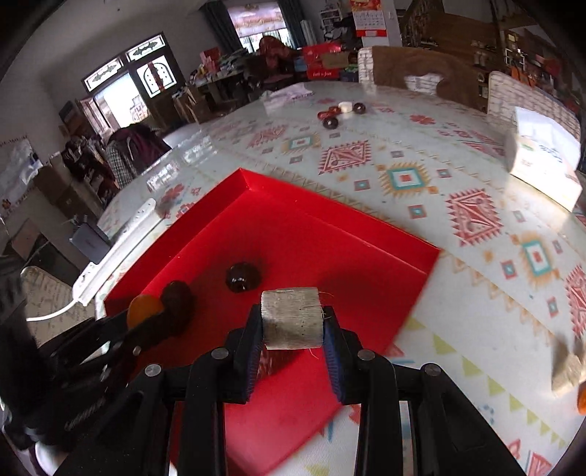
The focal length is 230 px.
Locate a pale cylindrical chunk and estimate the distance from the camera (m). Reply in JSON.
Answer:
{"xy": [292, 317], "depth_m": 0.106}

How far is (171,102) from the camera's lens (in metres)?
3.465

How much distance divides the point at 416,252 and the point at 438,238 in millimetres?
51

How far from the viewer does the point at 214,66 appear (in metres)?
2.722

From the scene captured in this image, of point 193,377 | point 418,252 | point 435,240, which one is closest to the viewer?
point 193,377

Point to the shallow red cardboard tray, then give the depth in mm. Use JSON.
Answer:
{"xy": [293, 220], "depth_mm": 225}

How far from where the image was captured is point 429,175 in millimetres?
222

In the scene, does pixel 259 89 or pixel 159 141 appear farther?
pixel 259 89

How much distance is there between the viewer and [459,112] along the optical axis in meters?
0.319

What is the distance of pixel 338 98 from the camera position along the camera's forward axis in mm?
458

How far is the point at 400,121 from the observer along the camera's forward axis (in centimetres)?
32.1

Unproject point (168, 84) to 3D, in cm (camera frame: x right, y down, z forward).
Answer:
(-255.3, -354.4, 322.7)

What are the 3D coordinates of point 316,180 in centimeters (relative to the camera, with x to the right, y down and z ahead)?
(3.3, -8.8, 26.3)

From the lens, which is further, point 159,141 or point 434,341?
point 159,141

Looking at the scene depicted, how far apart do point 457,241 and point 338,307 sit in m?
0.130

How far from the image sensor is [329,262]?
0.186 metres

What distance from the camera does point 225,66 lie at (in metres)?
2.583

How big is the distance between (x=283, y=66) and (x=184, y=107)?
2043mm

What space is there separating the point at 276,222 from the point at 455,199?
201 millimetres
